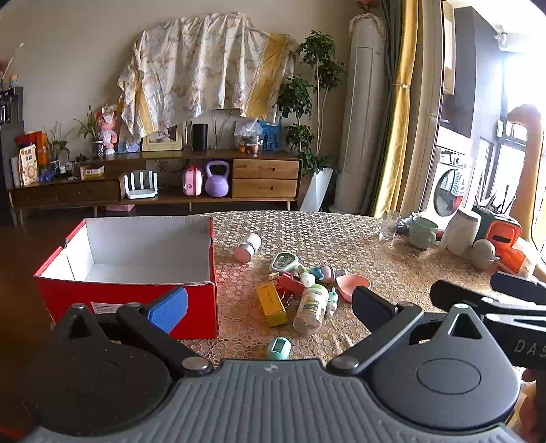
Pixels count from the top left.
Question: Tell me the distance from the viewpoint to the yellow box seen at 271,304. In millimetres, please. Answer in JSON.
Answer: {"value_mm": 382}

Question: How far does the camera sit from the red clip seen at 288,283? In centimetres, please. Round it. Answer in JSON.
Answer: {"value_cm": 44}

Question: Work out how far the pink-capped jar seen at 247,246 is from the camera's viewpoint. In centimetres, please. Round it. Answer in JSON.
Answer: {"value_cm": 53}

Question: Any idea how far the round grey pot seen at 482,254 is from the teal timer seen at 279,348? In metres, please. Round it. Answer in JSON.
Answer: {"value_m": 0.65}

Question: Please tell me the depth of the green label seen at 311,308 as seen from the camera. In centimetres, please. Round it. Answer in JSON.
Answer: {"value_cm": 36}

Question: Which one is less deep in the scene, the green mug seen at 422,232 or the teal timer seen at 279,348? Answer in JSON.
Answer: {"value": "teal timer"}

